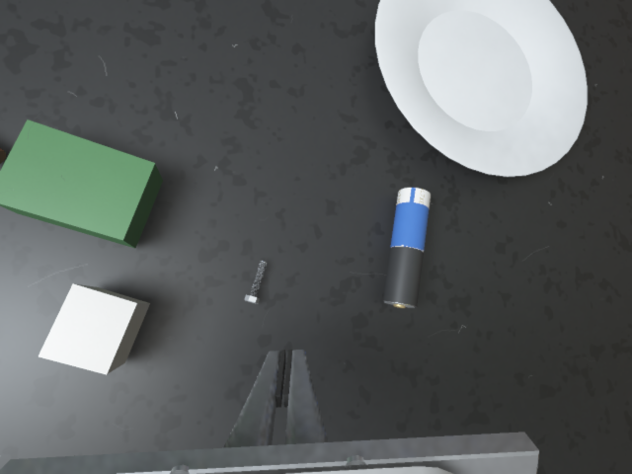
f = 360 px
- Is the camera closer to the block at (95,329) than to point (548,262)?
- Yes
- Which is closest to the camera between the plate at (485,79) and the bolt at (257,283)?
- The bolt
- delta depth point (507,311) vs point (82,286)?
- Approx. 8.1 centimetres
- Please estimate how far the bolt at (257,283) lies from the battery at (407,248).
- Approx. 8.1 centimetres
- i need the depth for the battery at (407,248)
- Approx. 19.6 centimetres
- How far is the block at (95,329) located from the plate at (485,79)?
- Approx. 26.9 centimetres
- What is the distance between the camera and point (504,228)?
- Approx. 23.5 centimetres
